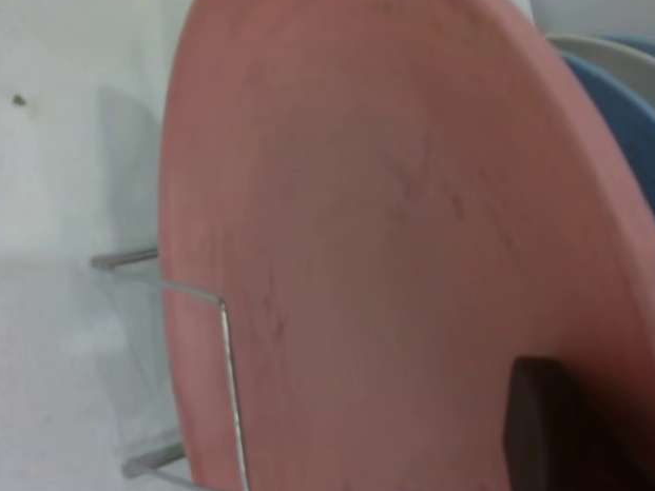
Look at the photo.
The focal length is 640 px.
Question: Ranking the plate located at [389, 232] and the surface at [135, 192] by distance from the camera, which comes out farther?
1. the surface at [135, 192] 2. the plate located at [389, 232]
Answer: 1

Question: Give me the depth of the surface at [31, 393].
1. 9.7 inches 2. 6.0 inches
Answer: 1

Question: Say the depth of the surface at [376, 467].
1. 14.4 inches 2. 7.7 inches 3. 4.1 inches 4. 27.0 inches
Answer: 2

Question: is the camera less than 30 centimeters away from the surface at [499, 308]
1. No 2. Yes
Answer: 2

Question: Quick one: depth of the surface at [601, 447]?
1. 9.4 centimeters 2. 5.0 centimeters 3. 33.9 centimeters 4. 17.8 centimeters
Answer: 1

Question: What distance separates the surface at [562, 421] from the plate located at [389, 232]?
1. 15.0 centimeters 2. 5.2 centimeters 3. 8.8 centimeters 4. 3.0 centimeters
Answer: 3

